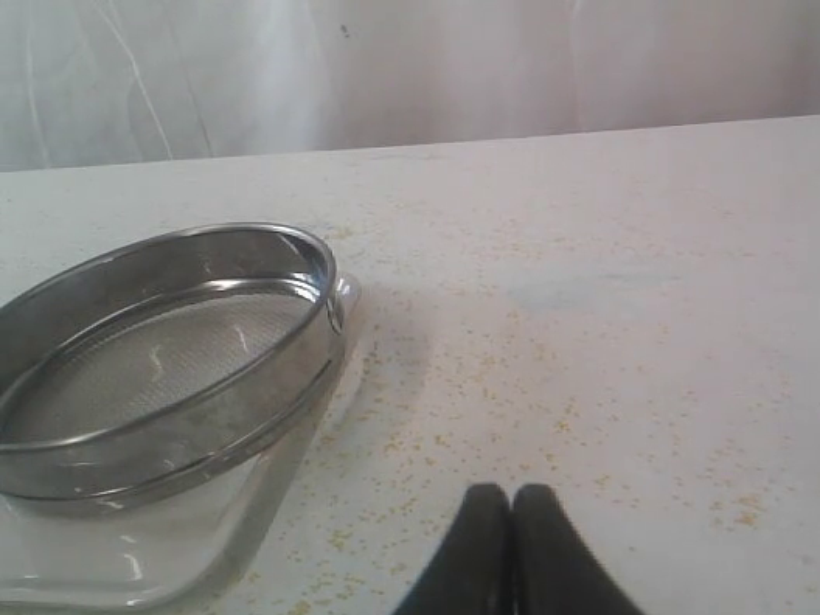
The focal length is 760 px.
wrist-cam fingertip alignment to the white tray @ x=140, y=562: Left by 154 millimetres and down by 134 millimetres.
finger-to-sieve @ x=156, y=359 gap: 405 millimetres.
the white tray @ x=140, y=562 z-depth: 336 millimetres.
